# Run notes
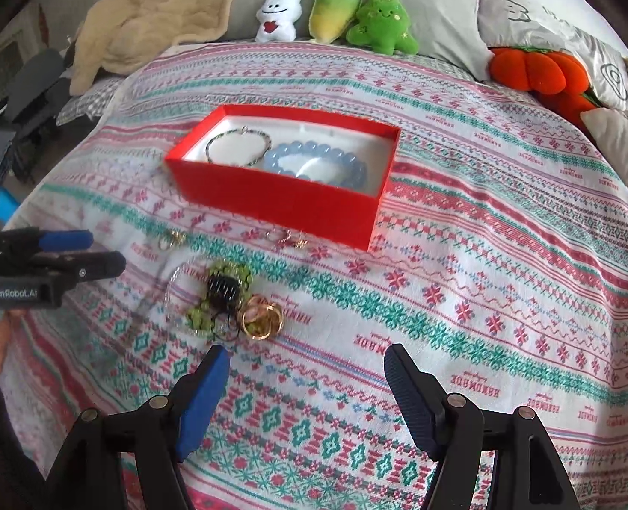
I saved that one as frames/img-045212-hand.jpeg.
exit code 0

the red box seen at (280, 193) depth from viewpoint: 177 mm
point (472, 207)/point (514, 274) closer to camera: Point (514, 274)
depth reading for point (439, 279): 175 mm
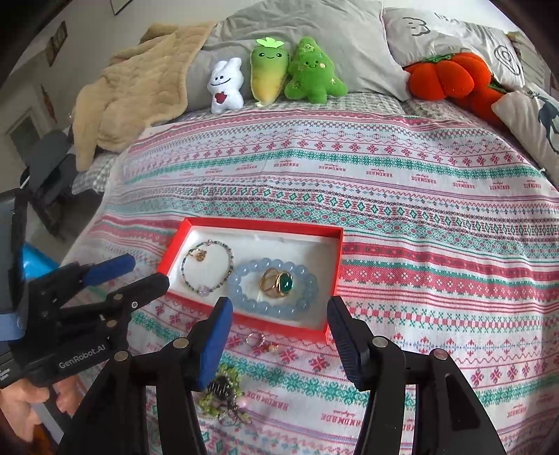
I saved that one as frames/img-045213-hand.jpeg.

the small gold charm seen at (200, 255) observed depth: 225 mm
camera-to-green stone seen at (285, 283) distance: 178 mm
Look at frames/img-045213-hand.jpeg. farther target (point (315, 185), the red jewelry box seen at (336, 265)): Point (315, 185)
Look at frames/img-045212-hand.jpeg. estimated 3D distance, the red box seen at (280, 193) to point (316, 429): 151 mm
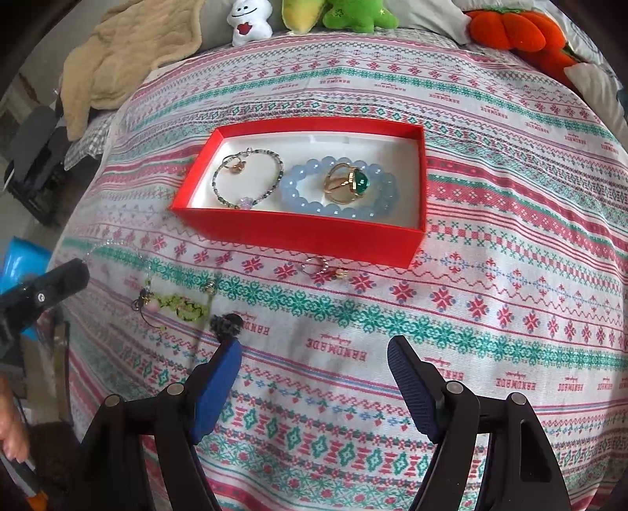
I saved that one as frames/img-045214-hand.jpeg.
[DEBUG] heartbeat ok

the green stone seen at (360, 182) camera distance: 143 mm
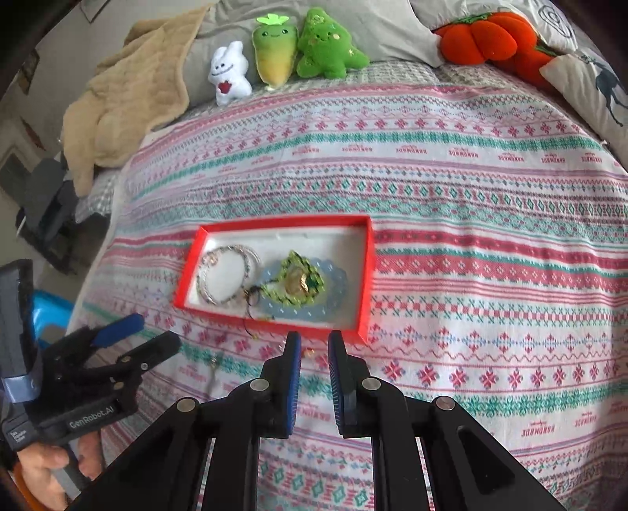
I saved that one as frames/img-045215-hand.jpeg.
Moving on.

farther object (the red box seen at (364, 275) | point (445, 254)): Point (445, 254)
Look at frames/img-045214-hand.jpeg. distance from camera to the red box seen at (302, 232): 152 mm
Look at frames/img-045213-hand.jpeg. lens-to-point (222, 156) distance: 384 mm
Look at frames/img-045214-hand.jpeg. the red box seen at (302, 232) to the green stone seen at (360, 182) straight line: 49 mm
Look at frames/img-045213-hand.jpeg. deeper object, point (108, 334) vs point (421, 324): Point (421, 324)
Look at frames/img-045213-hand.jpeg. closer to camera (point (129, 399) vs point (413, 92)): Point (129, 399)
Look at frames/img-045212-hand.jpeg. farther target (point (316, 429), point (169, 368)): Point (169, 368)
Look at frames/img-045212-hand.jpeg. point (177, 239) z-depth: 204 mm
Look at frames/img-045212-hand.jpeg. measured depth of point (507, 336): 150 mm
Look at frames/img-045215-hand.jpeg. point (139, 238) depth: 364 mm
